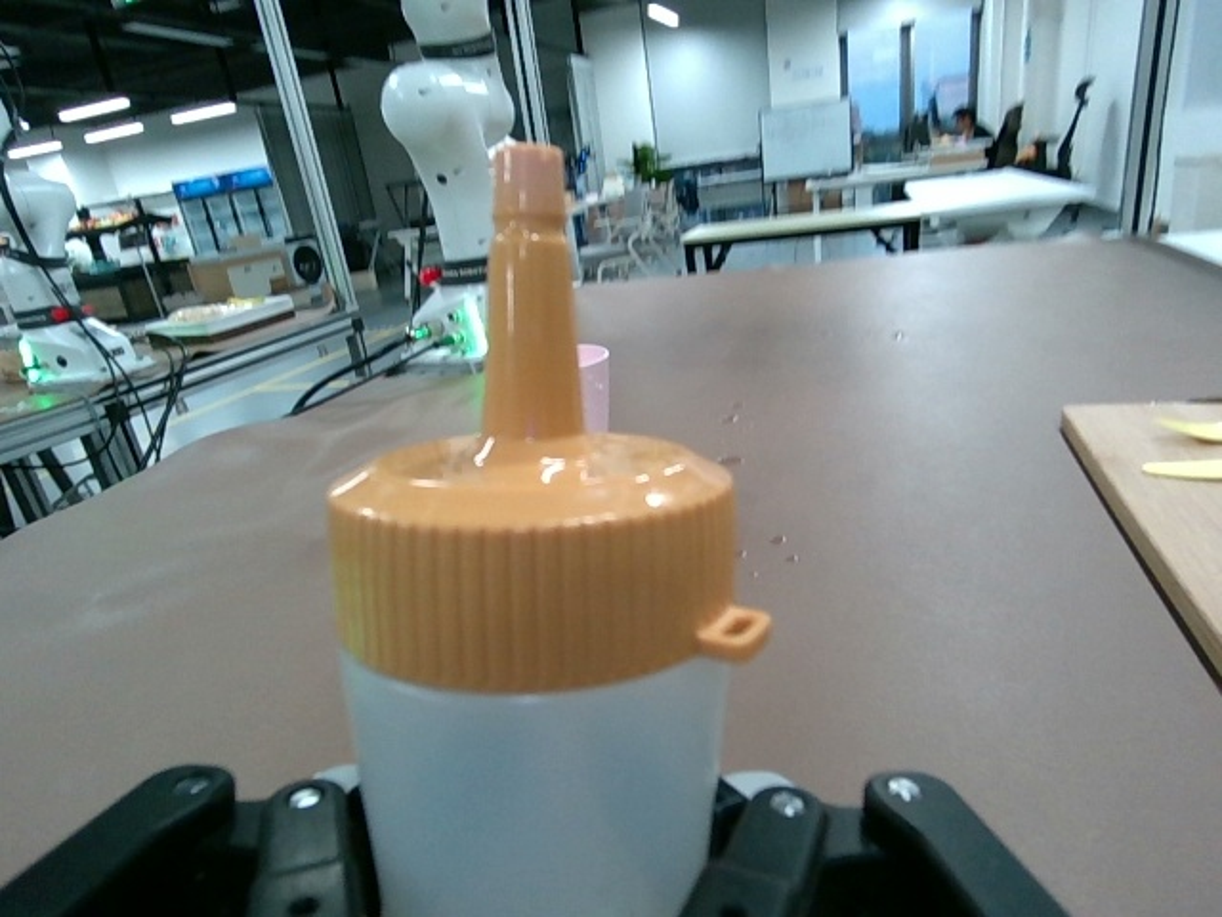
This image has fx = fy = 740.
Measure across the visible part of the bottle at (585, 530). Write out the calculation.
True size ≈ 4.5 cm
Edges: (334, 554), (731, 517)
Size in pixels = √((731 - 334)² + (554 - 517)²) = 399 px
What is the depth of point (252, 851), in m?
0.099
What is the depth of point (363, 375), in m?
1.082
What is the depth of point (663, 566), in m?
0.077
